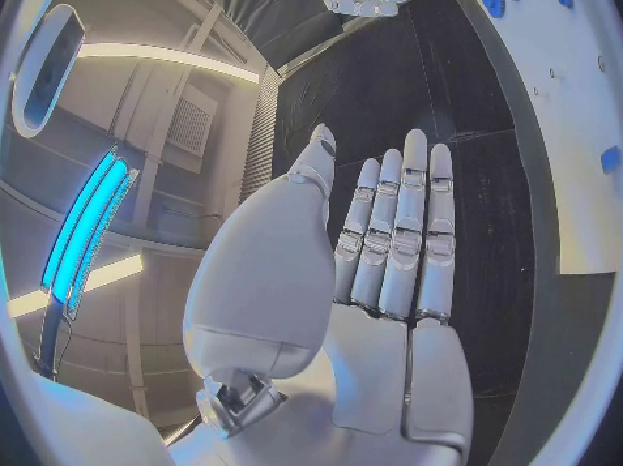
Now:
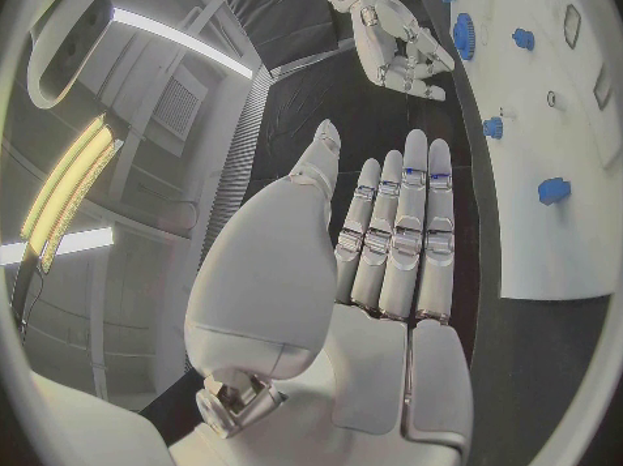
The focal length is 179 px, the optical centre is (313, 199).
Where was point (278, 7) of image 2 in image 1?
[276, 4]
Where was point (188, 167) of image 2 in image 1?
[208, 182]
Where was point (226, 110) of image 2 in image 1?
[238, 118]
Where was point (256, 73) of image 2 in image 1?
[263, 76]
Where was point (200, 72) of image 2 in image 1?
[207, 87]
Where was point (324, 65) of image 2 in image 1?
[332, 53]
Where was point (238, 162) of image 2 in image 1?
[257, 168]
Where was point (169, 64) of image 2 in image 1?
[175, 86]
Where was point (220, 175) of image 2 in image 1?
[240, 184]
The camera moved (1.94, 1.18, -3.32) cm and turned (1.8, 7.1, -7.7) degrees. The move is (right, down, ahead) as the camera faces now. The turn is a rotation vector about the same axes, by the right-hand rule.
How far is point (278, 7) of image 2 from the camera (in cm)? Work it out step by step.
In image 1: (276, 4)
Lens distortion: too large to triangulate
Depth by eye: about 91.5 cm
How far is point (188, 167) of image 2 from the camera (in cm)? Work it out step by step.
In image 1: (208, 182)
Lens distortion: too large to triangulate
Depth by eye: about 178.2 cm
